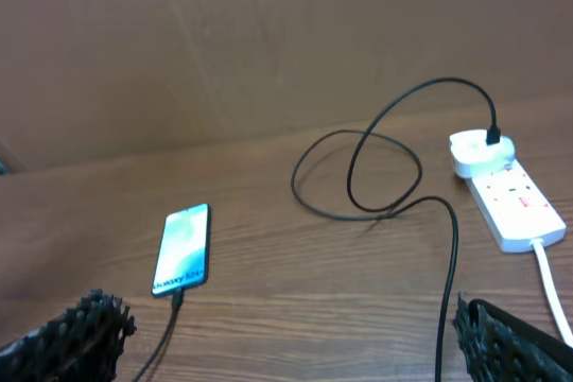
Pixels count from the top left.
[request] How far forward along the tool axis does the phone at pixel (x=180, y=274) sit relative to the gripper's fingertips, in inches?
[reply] Roughly 11.5 inches.
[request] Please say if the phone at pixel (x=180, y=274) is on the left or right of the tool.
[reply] It's left for the phone at pixel (x=180, y=274).
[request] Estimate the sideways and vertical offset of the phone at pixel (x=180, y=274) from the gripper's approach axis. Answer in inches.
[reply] Move 6.1 inches to the left and 8.6 inches down.
